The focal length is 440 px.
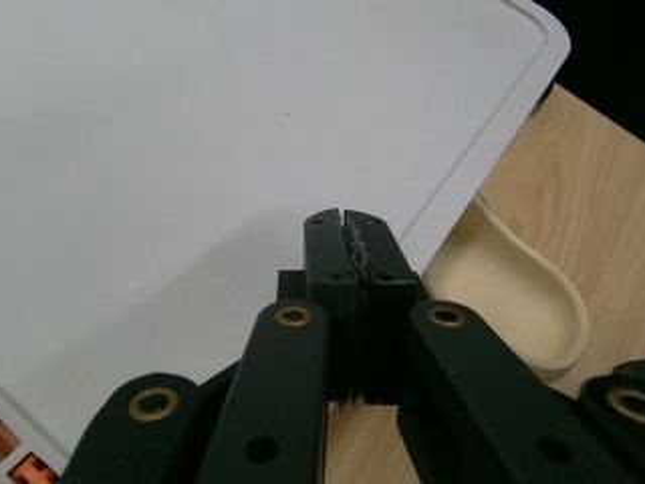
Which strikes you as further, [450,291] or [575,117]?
[575,117]

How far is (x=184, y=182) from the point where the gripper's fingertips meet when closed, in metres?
0.045

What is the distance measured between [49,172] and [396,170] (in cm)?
9.5

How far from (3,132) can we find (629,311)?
41.2 centimetres

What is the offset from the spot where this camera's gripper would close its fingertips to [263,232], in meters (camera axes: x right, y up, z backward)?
(-0.019, 0.004, -0.002)

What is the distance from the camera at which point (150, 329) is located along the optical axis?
0.313ft

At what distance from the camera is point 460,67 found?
6.48 inches

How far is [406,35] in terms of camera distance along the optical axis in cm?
16.7

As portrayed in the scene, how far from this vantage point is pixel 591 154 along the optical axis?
43.4 cm

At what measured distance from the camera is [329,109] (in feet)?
0.459

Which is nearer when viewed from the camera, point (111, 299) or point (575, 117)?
point (111, 299)

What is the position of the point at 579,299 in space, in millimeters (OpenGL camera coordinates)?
(193, -43, -340)

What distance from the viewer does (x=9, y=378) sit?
8.4 cm

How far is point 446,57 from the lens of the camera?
166 millimetres

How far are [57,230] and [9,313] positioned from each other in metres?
0.022

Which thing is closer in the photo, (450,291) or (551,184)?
(450,291)

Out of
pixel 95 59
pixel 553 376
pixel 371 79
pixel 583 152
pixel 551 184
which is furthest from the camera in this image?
pixel 583 152

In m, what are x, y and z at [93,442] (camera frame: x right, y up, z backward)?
(-0.026, -0.023, -0.048)

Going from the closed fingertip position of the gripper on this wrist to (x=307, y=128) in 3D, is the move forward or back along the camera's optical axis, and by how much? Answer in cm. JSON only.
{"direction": "forward", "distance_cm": 2.2}

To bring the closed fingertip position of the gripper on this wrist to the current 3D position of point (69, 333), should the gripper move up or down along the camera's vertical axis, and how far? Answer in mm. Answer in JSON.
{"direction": "down", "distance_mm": 18}

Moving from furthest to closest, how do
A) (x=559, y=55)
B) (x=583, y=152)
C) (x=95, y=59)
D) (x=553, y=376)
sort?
(x=583, y=152)
(x=553, y=376)
(x=559, y=55)
(x=95, y=59)

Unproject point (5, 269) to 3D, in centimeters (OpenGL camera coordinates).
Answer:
(-7.1, -0.6, -9.4)

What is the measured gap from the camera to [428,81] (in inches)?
6.17

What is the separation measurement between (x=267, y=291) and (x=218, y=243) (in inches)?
0.69

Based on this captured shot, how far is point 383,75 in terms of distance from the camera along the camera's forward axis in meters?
0.153

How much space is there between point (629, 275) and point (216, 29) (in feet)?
1.240
